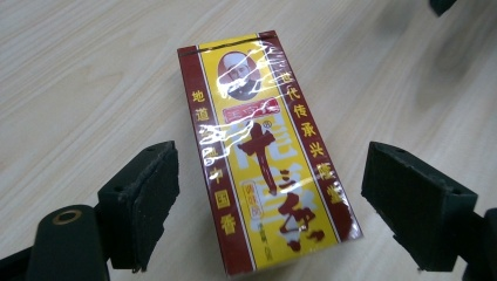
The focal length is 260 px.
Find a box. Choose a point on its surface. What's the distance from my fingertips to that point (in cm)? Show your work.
Where the fingertips would meet: pixel (270, 157), depth: about 11.4 cm
Box: pixel (284, 214), depth: about 10.9 cm
Forward = object depth - fingertip depth = 10.9 - 11.4 = -0.5 cm
Right of the fingertips: about 0.6 cm
Down from the fingertips: about 2.4 cm
Total distance = sqrt(forward^2 + right^2 + down^2) = sqrt((-0.5)^2 + 0.6^2 + 2.4^2) = 2.5 cm
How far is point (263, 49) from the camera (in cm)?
14.5
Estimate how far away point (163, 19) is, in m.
0.185
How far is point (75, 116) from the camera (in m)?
0.152
